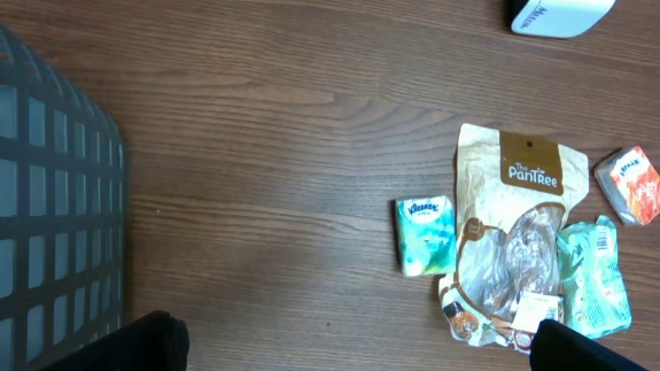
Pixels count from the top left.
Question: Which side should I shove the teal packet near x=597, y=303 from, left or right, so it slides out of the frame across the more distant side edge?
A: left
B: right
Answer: B

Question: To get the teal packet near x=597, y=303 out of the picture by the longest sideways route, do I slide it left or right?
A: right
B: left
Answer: B

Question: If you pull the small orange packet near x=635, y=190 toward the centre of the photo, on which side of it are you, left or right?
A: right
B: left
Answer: B

